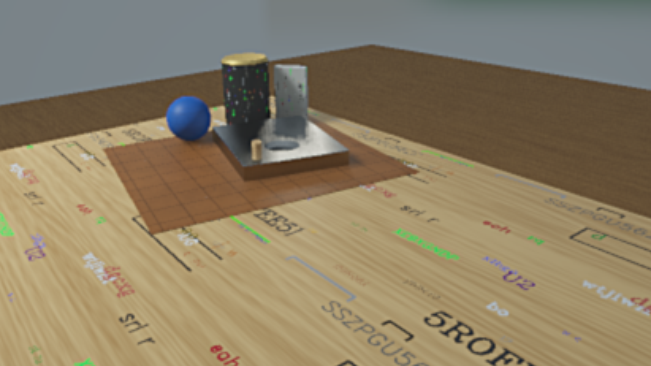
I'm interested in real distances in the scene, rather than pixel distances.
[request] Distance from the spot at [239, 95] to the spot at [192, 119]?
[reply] about 10 centimetres
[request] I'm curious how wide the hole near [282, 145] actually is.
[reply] about 5 centimetres
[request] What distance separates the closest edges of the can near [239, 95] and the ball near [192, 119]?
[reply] about 4 centimetres
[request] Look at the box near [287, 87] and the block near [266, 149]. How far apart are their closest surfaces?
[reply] about 2 centimetres
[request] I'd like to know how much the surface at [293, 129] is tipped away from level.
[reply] about 0 deg
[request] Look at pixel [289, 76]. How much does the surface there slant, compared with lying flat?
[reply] about 90 deg
